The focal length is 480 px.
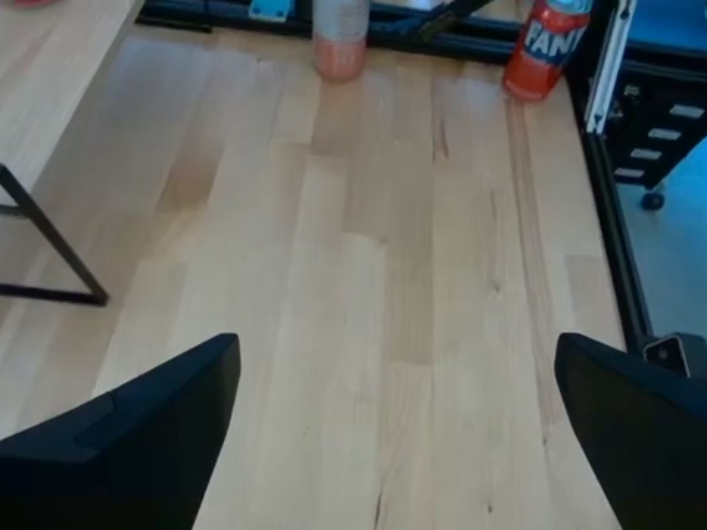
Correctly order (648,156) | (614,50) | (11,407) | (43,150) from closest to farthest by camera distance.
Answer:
(43,150) < (11,407) < (614,50) < (648,156)

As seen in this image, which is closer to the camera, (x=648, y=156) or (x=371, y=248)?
(x=371, y=248)

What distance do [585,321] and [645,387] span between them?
426 mm

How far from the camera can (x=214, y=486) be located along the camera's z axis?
35.7cm

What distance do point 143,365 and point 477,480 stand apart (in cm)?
29.0

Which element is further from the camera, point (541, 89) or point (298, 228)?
point (541, 89)

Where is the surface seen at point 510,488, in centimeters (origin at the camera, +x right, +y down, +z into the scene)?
(12.5, 17.9, 37.9)

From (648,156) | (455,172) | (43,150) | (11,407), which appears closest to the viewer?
(43,150)

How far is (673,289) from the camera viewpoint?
4.917ft

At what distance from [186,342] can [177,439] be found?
355 millimetres

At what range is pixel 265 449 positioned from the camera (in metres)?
0.374

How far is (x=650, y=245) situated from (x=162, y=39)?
1580 mm

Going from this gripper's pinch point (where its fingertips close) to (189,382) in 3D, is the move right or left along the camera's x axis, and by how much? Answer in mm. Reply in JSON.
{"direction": "left", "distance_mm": 37}

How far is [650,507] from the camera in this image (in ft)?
0.251

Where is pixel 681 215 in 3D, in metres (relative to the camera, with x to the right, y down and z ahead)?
(1.141, -0.172, 1.660)

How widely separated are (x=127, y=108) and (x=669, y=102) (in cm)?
71.1

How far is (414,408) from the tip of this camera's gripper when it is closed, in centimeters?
31.4

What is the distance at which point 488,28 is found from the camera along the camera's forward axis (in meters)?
0.660

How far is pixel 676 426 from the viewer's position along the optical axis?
0.231 feet

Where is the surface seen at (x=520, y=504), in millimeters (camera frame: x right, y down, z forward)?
(132, 189, 374)

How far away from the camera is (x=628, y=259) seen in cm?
50.4

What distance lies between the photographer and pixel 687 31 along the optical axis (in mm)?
1108

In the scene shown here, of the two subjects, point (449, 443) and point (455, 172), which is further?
point (455, 172)

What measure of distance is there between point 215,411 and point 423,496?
0.326 metres

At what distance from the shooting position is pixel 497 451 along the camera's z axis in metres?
0.392

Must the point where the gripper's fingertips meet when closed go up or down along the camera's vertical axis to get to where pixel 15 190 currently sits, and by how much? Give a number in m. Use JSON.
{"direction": "up", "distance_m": 0.065}

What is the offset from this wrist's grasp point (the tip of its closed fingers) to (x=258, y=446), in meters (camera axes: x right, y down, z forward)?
(-0.085, 0.124, 0.265)
